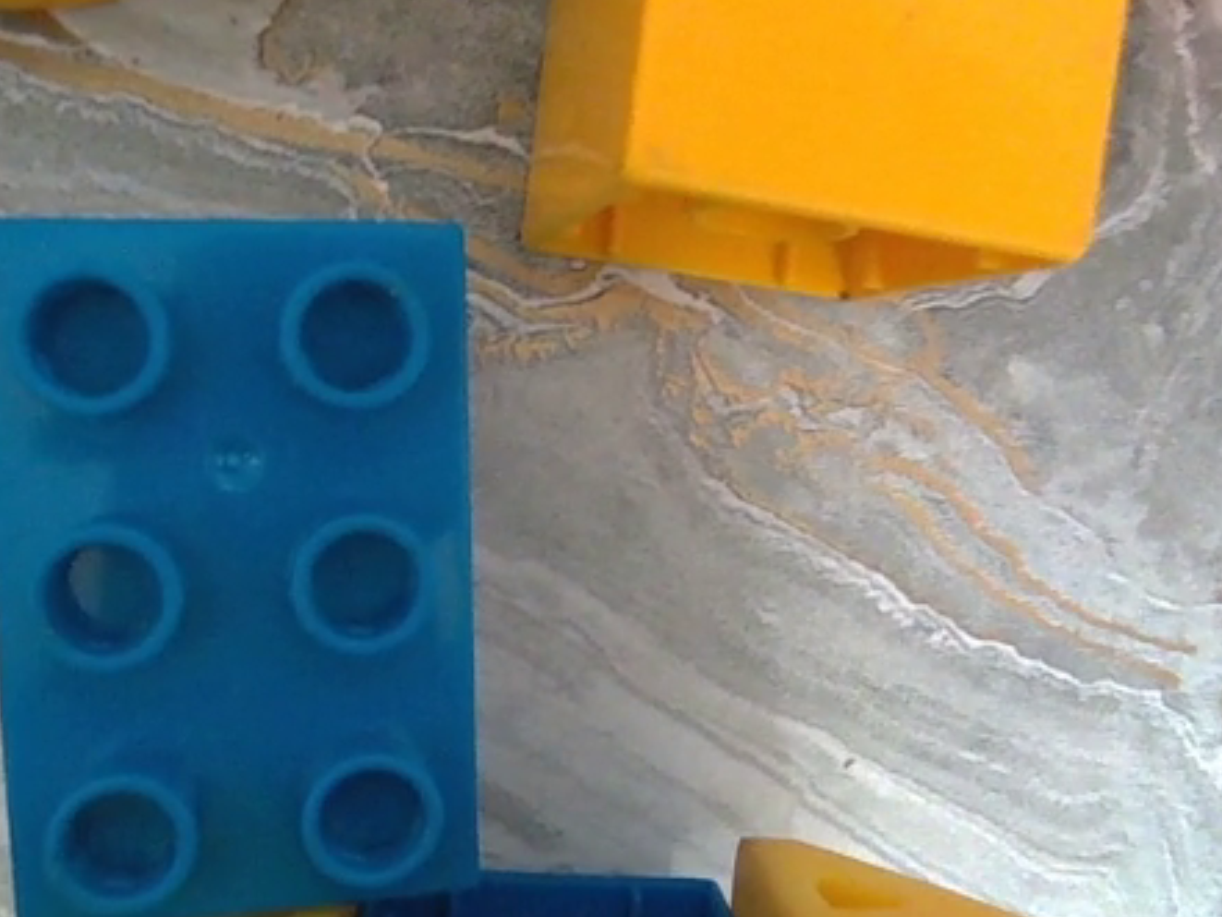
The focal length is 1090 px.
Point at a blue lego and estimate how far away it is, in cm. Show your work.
Position in the image: (225, 403)
Endpoints: (214, 223), (254, 912)
Size in pixels = √((254 − 214)² + (912 − 223)²) = 690 px
True size ≈ 4.5 cm
Distance = focal length × true size / size in pixels = 1090 × 4.5 / 690 = 7.1 cm
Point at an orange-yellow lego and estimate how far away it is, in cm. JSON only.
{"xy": [829, 70], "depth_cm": 6.5}
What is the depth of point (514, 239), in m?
0.094
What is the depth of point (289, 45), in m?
0.088
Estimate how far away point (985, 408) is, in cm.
10.5
